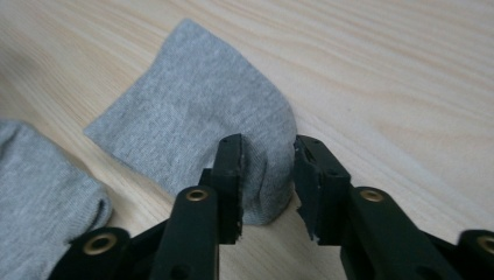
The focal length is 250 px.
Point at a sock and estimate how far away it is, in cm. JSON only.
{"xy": [203, 98], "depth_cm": 11.4}
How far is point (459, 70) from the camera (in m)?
0.134
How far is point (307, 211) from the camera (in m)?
0.079
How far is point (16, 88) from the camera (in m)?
0.164
